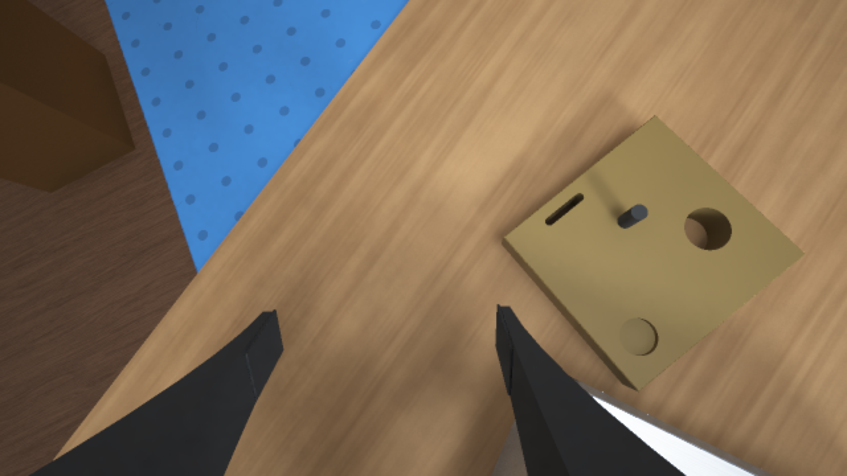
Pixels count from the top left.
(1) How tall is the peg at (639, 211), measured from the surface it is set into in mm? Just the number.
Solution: 19
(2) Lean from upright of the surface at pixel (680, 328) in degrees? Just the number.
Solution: 90
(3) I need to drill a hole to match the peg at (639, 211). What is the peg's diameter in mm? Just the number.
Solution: 8
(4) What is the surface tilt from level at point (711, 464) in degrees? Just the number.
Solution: 0
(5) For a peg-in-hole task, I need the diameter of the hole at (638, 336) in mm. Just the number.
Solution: 18
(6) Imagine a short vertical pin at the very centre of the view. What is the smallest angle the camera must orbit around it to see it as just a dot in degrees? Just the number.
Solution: 13
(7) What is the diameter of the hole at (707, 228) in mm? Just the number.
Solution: 22
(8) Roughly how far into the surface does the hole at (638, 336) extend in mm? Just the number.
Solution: 4
